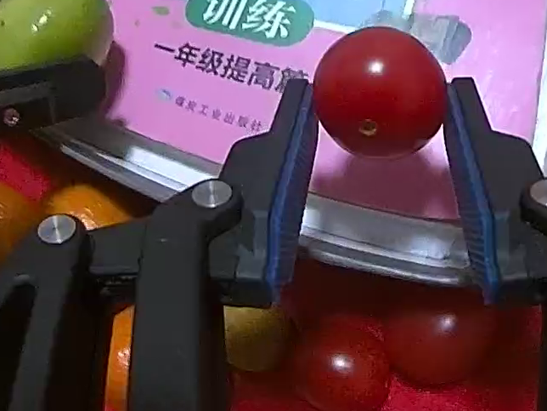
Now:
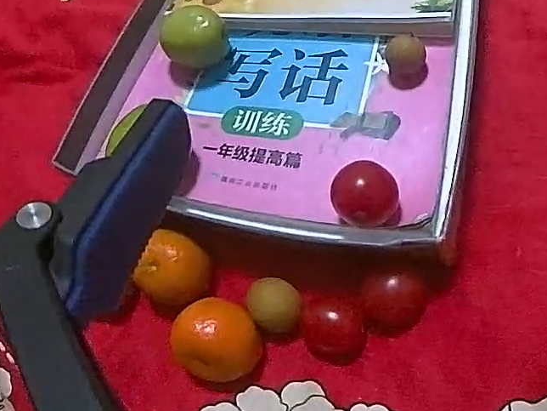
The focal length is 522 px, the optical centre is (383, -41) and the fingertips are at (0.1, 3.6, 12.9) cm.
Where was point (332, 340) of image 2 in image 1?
[337, 393]
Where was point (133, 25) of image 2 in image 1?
out of view
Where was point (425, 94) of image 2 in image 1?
out of view
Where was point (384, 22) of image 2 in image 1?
out of view
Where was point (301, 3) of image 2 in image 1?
out of view
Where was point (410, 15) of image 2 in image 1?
out of view
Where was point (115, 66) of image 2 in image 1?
out of view
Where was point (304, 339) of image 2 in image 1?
[293, 383]
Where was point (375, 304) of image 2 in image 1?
[408, 349]
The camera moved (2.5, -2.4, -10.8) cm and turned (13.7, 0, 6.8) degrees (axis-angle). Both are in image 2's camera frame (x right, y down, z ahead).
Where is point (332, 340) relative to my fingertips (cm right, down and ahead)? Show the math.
Match in image 1: (337, 393)
Lens distortion: too large to triangulate
Estimated depth ≈ 17.8 cm
Right of the camera ≈ -2.2 cm
Down from the camera ≈ 16.2 cm
From the fingertips = (right, down, depth) − fingertips = (-2.2, 16.2, 17.8) − (0.1, 3.6, 12.9) = (-2.3, 12.6, 4.9) cm
Between the fingers? no
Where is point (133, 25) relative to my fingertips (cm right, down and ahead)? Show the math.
Match in image 1: out of view, so can't triangulate
Estimated depth ≈ 33.2 cm
Right of the camera ≈ -17.4 cm
Down from the camera ≈ 4.6 cm
From the fingertips = (right, down, depth) − fingertips = (-17.4, 4.6, 33.2) − (0.1, 3.6, 12.9) = (-17.5, 1.0, 20.3) cm
Between the fingers? no
